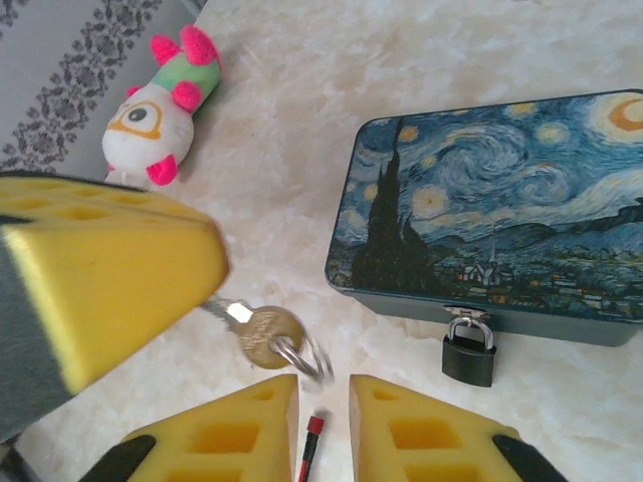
camera range to the plush toy @ (161, 111) - 45.3cm.
spatial distance the plush toy @ (161, 111) to the padlock @ (470, 351) - 41.2cm.
viewer distance to the padlock @ (470, 351) - 23.9cm.
pixel (249, 24) camera distance - 56.3cm.
true distance pixel (249, 24) to the tin @ (502, 201) - 49.5cm.
camera depth of the tin @ (502, 201) - 22.0cm.
nearer of pixel (305, 390) and pixel (195, 47) - Pixel (305, 390).
